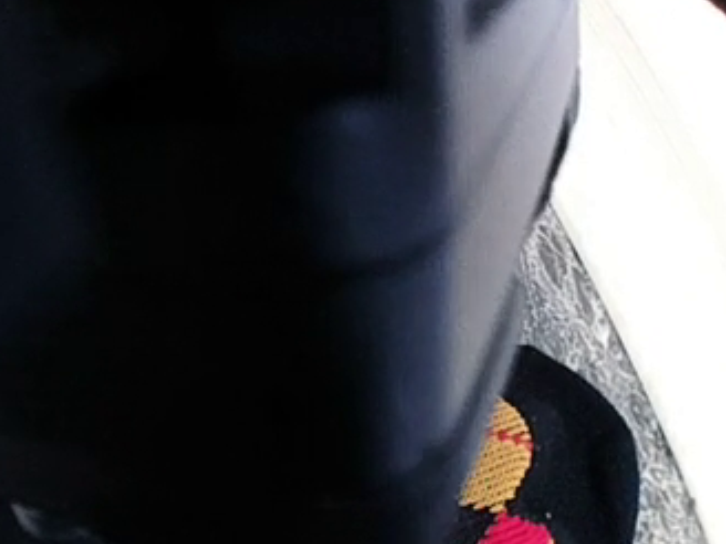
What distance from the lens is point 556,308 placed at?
0.656ft

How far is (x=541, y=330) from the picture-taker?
19.2cm

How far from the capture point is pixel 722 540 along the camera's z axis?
235 millimetres

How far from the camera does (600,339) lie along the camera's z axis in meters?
0.212

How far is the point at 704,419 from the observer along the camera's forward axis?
0.771ft

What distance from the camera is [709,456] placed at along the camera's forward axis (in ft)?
0.773

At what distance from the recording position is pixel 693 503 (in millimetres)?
228
